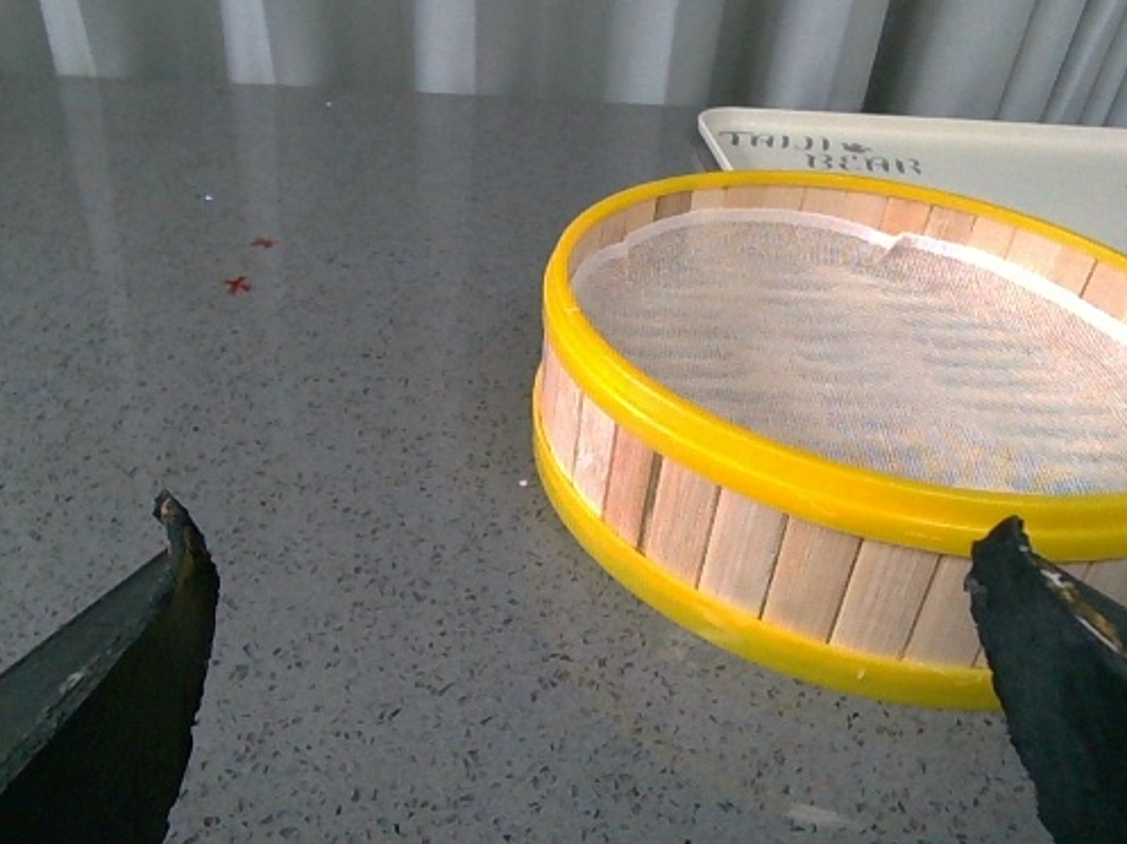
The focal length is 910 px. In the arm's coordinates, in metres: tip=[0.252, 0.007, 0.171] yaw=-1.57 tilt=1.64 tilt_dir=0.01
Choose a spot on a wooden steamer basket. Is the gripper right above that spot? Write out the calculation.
Wooden steamer basket: pixel (815, 566)
Where the gripper would land: below the picture
Error right in the picture ~ 0.069 m
Error up in the picture ~ 0.095 m
Picture right, in the arm's axes = (cos(yaw), sin(yaw)) = (cos(-1.57), sin(-1.57)) = (0.001, -1.000)
Picture up, in the arm's axes = (-sin(yaw), cos(yaw)) = (1.000, 0.001)
Move = error right * picture right + error up * picture up = 0.069 * (0.001, -1.000) + 0.095 * (1.000, 0.001) = (0.095, -0.069) m
Target = tip + move = (0.252, 0.007) + (0.095, -0.069) = (0.347, -0.062) m
Distance to move = sqrt(0.095**2 + (-0.069)**2) = 0.117 m
Lined up (within 0.02 m)? 0.117 >= 0.02, so no
